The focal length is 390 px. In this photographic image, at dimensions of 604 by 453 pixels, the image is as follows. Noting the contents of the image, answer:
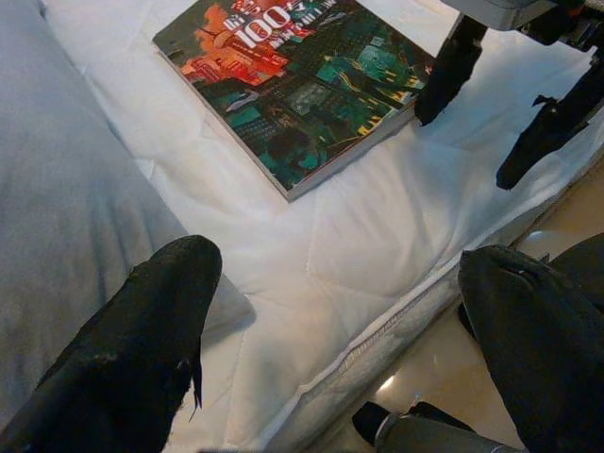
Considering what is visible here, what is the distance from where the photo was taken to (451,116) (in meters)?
0.30

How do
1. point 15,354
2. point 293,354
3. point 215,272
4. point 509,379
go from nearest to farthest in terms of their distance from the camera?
point 509,379
point 215,272
point 15,354
point 293,354

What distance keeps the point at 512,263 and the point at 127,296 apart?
7.9cm

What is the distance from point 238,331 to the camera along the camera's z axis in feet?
0.82

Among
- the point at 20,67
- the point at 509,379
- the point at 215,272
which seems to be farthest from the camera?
the point at 20,67

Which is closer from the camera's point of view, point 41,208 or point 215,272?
point 215,272

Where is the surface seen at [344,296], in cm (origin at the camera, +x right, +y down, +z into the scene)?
(2.7, 4.8, 27.2)

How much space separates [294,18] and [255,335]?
25.3 cm

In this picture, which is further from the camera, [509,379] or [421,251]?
[421,251]

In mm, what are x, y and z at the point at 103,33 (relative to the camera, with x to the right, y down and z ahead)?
(-195, -188, 366)

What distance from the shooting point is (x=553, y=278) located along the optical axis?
7.6 cm

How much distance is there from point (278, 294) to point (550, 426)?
204 millimetres

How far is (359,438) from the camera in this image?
2.586 feet

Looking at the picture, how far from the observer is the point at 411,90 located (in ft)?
0.92

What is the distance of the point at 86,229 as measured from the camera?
0.16 m

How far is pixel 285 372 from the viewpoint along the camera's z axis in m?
0.26

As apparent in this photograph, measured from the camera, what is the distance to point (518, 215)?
12.72 inches

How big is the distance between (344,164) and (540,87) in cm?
17.2

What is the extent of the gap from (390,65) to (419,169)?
0.08m

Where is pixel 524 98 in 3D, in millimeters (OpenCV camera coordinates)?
(172, -103, 302)

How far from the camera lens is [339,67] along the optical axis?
0.29 meters

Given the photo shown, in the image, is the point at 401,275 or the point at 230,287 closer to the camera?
the point at 230,287

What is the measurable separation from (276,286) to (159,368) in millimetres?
195
